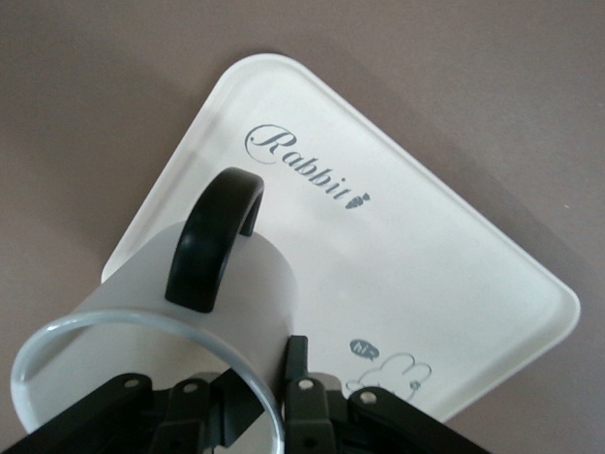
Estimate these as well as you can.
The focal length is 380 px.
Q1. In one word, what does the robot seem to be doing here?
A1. Grasping

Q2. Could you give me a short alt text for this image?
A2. Black gripper at a white mug over a tray

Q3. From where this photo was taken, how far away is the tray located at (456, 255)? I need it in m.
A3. approx. 0.265 m

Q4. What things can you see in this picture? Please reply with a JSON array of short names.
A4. ["white mug with black handle", "white tray", "black gripper", "brownish-grey surface"]

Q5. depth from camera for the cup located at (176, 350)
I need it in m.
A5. approx. 0.191 m

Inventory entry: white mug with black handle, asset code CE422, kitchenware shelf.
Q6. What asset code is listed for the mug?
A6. CE422

